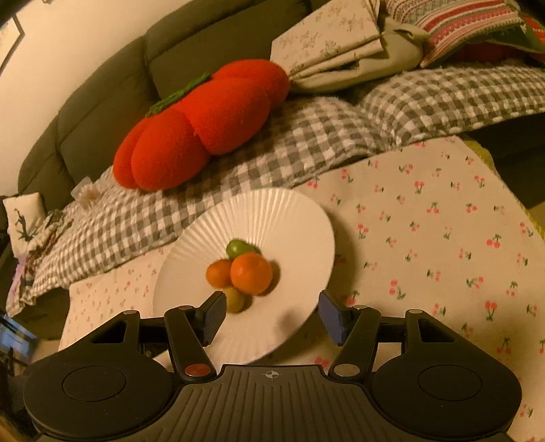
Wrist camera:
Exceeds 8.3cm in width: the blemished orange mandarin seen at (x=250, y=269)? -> No
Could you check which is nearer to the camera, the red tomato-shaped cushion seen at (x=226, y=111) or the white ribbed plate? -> The white ribbed plate
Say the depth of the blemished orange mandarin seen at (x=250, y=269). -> ~24.0cm
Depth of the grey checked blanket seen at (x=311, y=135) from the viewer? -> ~34.3cm
